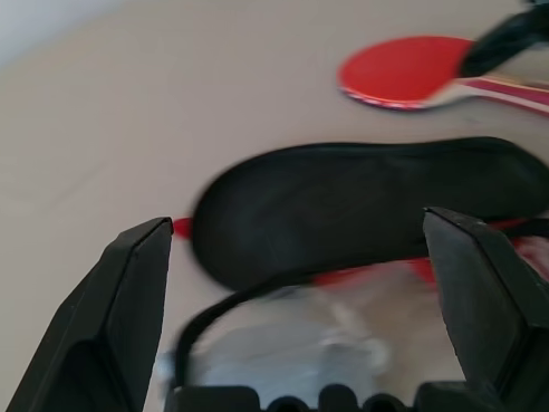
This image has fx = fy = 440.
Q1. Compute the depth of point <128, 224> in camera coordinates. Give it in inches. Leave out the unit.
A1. 14.6

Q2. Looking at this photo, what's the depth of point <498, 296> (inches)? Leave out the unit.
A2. 3.2

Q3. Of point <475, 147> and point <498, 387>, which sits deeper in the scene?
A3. point <475, 147>

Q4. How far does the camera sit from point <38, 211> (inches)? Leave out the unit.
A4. 16.1

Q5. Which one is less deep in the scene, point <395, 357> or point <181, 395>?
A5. point <181, 395>

